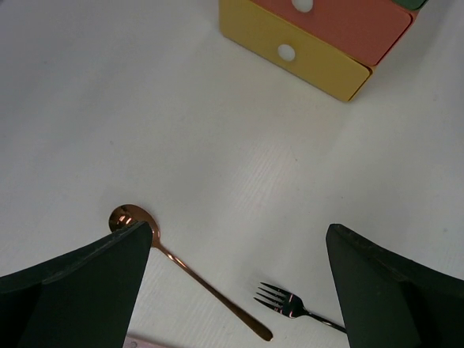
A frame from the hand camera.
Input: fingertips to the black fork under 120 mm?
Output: nope
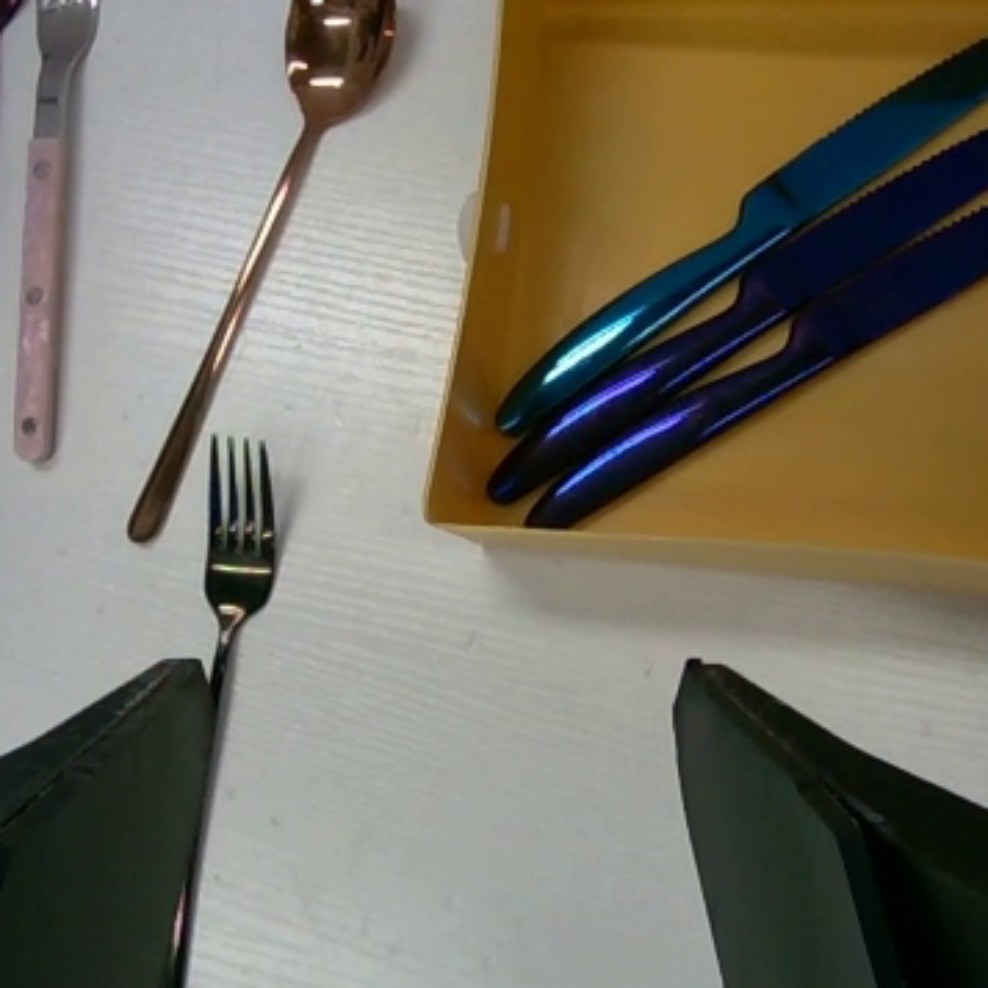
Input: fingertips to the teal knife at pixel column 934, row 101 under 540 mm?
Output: yep
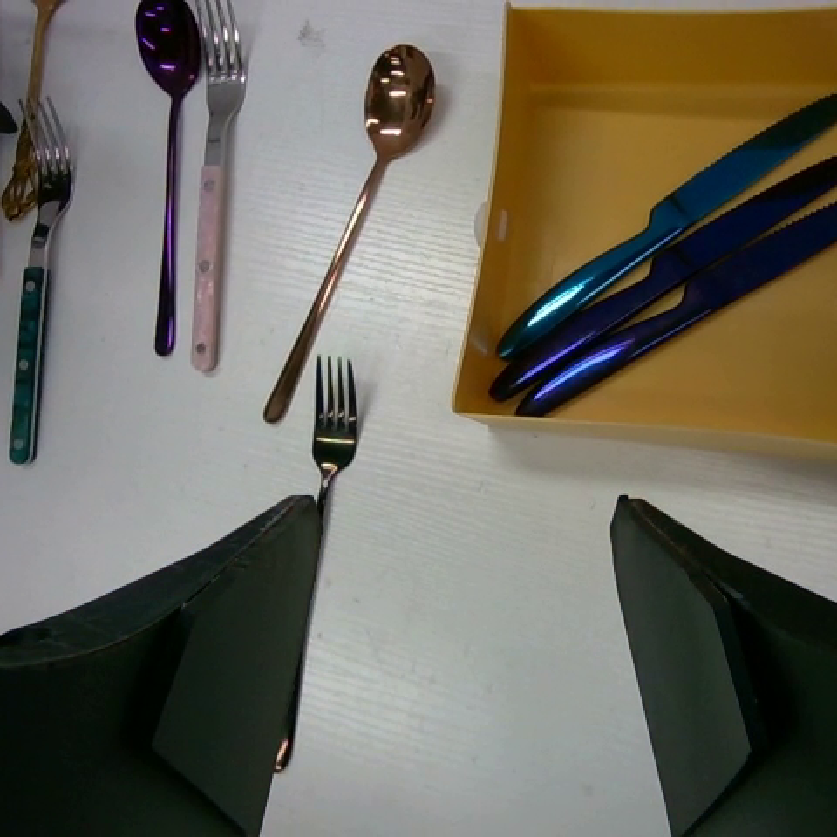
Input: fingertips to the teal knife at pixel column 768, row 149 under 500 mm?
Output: yep
